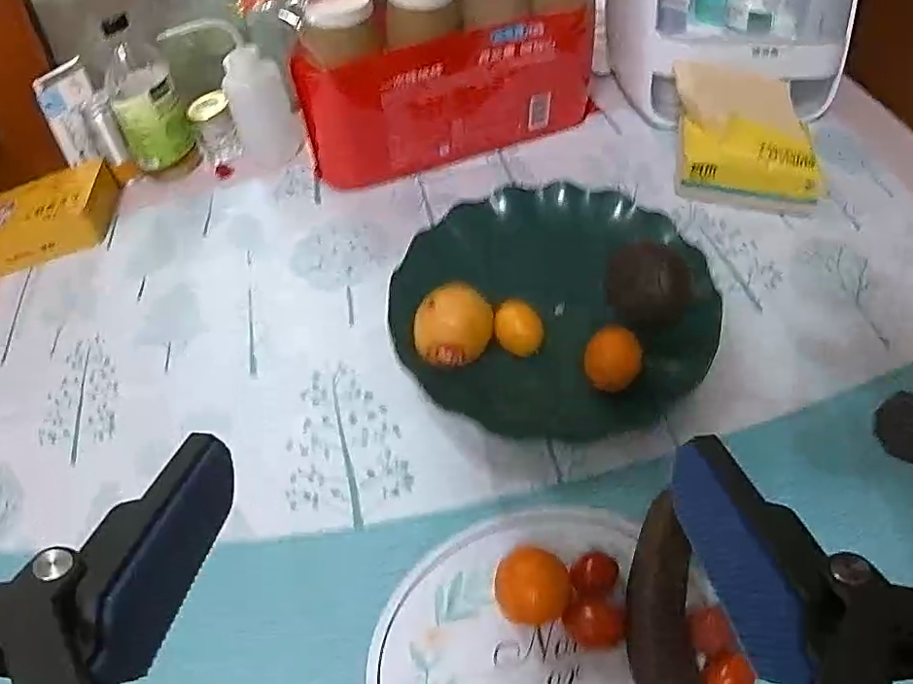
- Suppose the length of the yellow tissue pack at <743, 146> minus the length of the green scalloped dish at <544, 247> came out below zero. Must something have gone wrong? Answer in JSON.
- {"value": "no"}
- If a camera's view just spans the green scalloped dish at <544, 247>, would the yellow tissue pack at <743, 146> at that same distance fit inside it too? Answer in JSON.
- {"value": "yes"}
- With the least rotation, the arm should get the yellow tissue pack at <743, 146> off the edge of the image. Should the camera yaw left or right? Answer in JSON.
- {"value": "left"}
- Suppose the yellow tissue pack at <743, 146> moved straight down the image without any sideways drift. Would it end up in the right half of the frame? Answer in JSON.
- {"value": "yes"}
